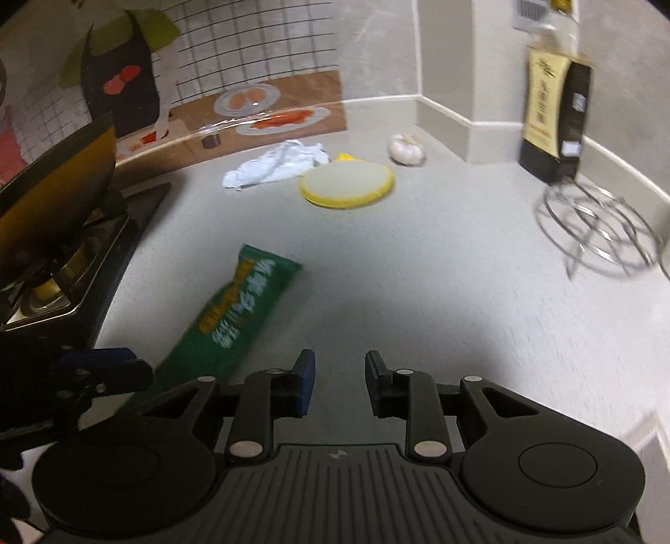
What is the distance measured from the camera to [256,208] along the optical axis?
35.5 cm

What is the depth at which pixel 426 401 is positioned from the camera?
0.08 meters

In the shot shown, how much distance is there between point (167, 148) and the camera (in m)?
0.48

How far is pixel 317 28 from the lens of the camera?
0.40m

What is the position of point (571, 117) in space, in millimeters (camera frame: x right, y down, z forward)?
(288, -207, 265)

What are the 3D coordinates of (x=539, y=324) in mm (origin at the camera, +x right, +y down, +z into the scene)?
(150, 30, 199)

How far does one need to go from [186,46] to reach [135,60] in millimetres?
102

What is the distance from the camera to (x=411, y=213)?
1.026 feet

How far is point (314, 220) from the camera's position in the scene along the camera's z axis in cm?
32.2

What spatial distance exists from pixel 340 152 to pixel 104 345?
409 mm

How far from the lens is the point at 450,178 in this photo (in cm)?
36.0

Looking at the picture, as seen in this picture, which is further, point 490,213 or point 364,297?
point 490,213

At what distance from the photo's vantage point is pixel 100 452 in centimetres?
4.2

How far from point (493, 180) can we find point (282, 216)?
26.9 centimetres

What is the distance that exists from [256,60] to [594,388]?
614 mm

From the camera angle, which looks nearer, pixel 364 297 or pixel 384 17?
pixel 364 297

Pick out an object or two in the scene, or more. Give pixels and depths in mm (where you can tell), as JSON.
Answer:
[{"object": "pan", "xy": [55, 201]}, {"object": "dark sauce bottle", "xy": [552, 121], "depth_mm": 284}, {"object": "crumpled white tissue", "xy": [276, 165], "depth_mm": 405}, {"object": "garlic bulb", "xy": [406, 151], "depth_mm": 374}, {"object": "yellow round lid", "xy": [347, 186], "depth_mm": 340}]
